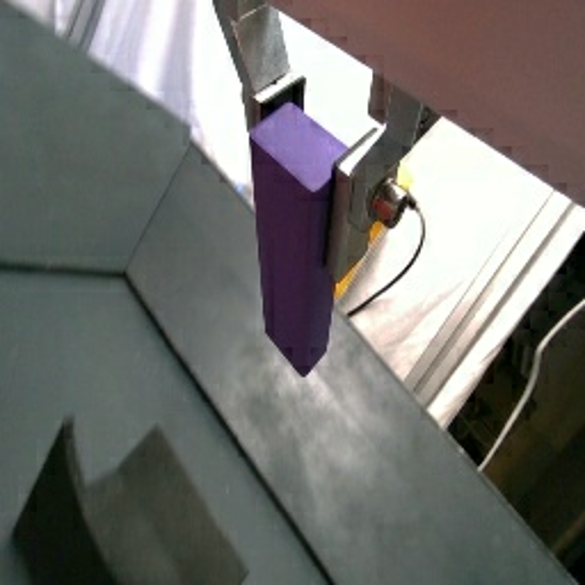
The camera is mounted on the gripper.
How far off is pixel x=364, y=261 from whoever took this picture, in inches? Looks like 23.8in.
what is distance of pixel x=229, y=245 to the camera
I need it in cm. About 53.6cm from the camera.
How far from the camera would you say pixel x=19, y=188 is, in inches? Approximately 14.5in.
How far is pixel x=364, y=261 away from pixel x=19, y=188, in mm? Best guess: 475mm.
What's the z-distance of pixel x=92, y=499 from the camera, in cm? 26.4cm or so.
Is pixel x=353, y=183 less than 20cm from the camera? Yes.
